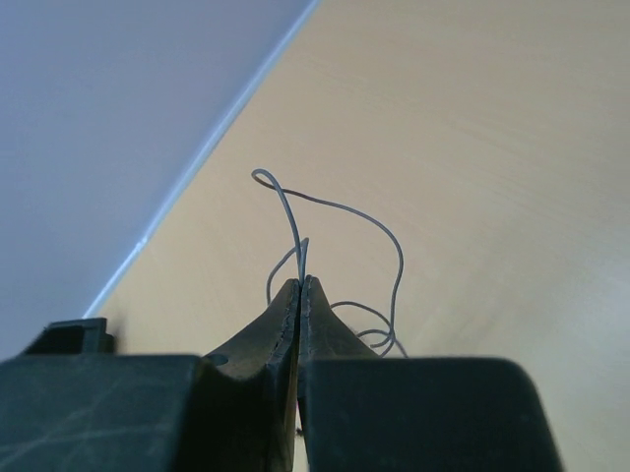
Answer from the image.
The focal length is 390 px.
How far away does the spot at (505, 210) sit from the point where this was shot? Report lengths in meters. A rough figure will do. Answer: 0.27 m
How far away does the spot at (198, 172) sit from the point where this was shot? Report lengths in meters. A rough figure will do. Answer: 0.58 m
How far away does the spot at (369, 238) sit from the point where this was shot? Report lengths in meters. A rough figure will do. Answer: 0.34 m
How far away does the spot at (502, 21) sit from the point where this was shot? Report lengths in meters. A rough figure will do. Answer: 0.33 m
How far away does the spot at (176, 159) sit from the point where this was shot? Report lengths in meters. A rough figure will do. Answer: 0.59 m
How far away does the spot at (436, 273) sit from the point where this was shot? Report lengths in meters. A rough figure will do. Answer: 0.29 m
